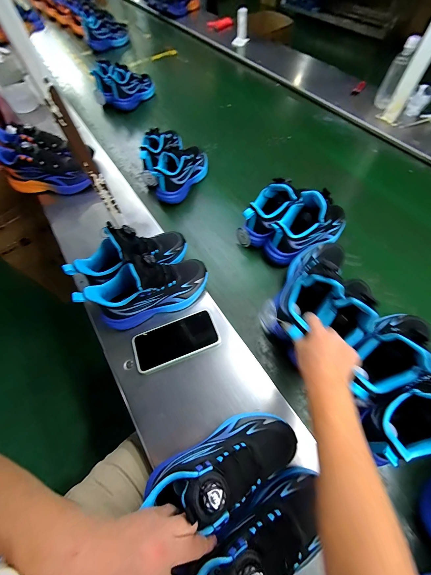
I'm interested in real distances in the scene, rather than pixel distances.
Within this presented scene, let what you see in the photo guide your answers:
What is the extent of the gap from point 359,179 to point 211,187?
1.868ft

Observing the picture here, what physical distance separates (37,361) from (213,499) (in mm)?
1455

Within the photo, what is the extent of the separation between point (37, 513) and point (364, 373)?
467mm

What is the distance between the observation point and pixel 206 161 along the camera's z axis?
0.740 metres

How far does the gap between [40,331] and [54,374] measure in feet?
0.857

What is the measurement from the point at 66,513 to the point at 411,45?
126.3 cm

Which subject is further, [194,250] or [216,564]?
[194,250]

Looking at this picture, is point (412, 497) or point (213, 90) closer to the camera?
point (412, 497)

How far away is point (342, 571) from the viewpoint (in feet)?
0.594

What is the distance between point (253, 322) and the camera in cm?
51.0

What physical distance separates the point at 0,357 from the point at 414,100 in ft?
7.030

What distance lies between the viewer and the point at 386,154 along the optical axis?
0.783 m

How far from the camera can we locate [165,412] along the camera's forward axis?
1.355ft

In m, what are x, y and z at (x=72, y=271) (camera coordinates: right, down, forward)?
(-0.257, -0.029, 0.427)

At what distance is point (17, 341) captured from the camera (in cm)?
132.1

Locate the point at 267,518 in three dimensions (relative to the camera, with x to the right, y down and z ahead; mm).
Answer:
(63, 281, 289)

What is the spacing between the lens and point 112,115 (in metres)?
0.975

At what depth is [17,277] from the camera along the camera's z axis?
137.1cm

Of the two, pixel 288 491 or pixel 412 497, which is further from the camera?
pixel 412 497

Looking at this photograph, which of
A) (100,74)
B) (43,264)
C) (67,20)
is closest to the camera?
(100,74)

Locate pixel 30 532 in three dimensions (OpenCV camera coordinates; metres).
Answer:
(-0.169, 0.223, 0.216)

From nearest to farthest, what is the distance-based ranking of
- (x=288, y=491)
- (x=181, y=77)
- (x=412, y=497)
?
(x=288, y=491) → (x=412, y=497) → (x=181, y=77)

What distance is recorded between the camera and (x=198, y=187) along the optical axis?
0.699 metres
